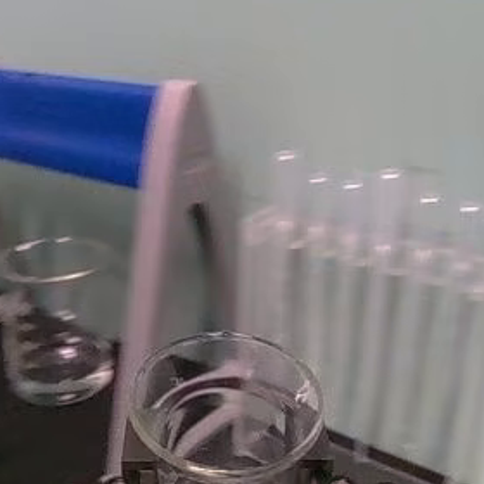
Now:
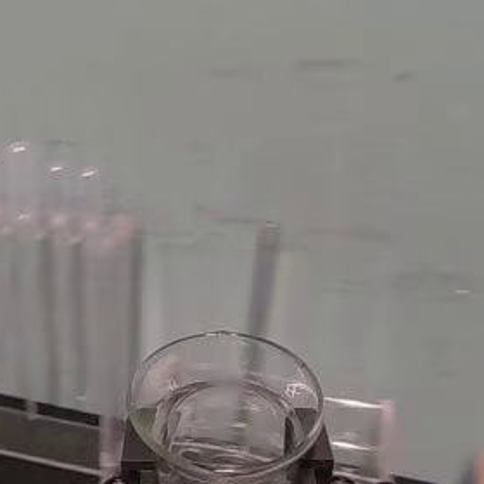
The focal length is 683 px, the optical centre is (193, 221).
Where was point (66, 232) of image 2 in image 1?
[427, 268]
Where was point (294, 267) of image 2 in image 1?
out of view
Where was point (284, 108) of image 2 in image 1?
out of view
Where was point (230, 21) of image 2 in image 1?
out of view
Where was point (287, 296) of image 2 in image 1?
out of view
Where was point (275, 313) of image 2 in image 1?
out of view
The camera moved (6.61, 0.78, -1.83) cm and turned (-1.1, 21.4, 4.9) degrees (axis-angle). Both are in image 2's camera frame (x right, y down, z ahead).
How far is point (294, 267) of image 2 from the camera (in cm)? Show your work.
In image 1: out of view, so can't triangulate
Depth by eye ~ 45.3 cm
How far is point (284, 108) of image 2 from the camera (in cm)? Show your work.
In image 1: out of view, so can't triangulate
Depth by eye ~ 42.1 cm
